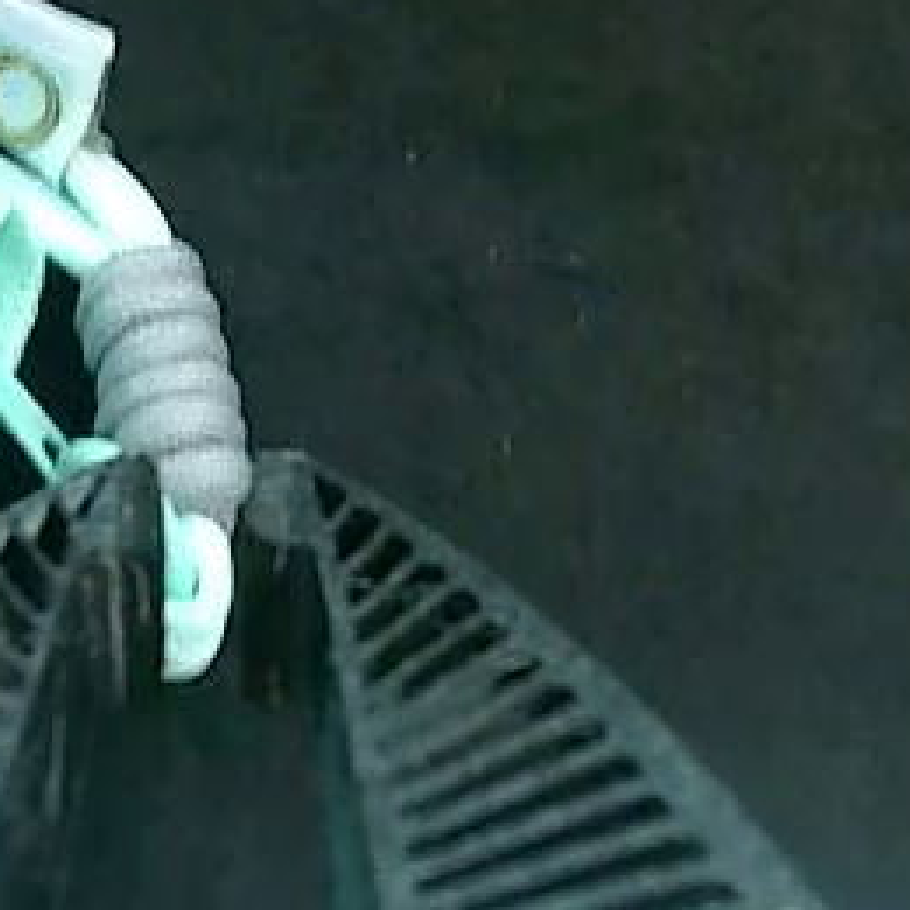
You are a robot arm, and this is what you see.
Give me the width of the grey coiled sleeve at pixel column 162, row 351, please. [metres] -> 0.015 metres
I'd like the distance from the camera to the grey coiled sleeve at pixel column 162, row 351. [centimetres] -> 16.5 centimetres
